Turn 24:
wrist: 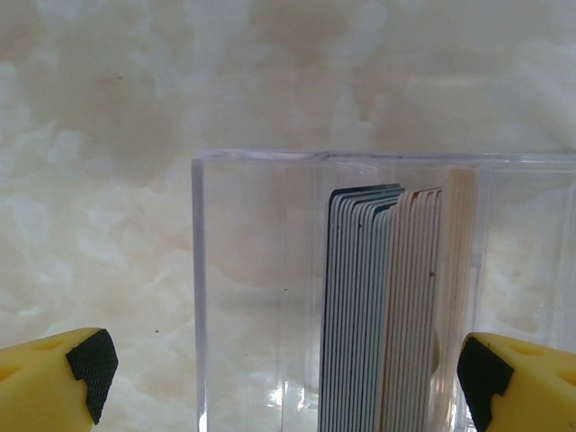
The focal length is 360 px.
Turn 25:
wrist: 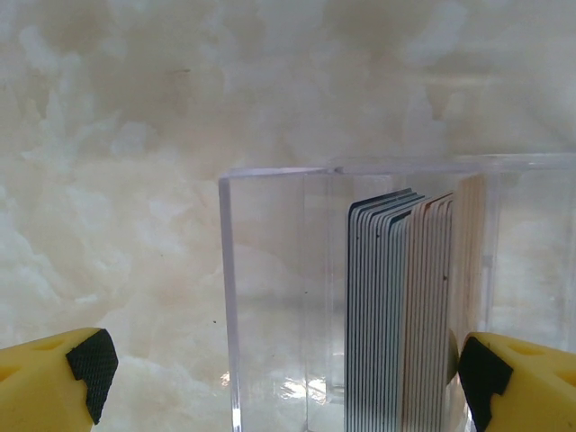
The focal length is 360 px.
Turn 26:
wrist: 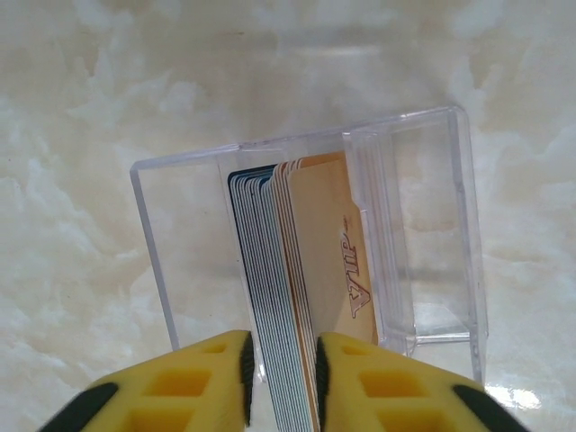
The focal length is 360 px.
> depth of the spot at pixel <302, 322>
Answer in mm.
99 millimeters from the camera.
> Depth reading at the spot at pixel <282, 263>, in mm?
Approximately 97 millimeters.
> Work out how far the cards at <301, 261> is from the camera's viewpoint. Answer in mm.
About 97 millimeters.
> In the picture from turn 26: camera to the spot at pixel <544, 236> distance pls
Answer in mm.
Roughly 151 millimeters.
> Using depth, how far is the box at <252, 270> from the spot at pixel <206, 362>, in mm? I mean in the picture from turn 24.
It comes to 50 millimeters.
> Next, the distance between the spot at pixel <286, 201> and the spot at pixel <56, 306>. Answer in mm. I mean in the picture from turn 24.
That's roughly 127 millimeters.
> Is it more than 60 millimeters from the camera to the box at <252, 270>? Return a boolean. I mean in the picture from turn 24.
True
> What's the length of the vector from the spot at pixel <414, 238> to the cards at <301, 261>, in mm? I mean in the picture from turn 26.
About 84 millimeters.
